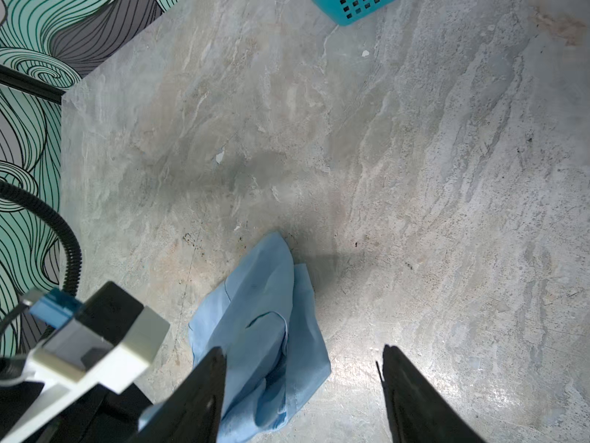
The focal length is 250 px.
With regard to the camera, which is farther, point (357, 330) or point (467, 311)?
point (357, 330)

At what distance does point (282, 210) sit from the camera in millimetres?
337

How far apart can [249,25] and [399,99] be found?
0.27 metres

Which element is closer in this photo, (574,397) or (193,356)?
(574,397)

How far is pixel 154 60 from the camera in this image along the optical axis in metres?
0.50

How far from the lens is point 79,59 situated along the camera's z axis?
620mm

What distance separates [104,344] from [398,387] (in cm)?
13.4

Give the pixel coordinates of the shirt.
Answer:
[264,326]

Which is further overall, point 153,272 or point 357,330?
point 153,272

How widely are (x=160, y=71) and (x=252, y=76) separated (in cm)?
23.5

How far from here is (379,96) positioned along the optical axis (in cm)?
28.3

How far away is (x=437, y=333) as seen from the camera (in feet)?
0.80

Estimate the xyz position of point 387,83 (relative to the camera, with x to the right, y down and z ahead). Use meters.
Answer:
(0.106, -0.148, 0.279)

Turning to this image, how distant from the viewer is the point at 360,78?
0.29 m

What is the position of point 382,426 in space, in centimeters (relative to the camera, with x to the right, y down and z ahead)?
(9.4, 20.4, 26.4)

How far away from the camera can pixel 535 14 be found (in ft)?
0.72

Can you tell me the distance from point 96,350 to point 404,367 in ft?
0.46

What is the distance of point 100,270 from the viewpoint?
1.804ft
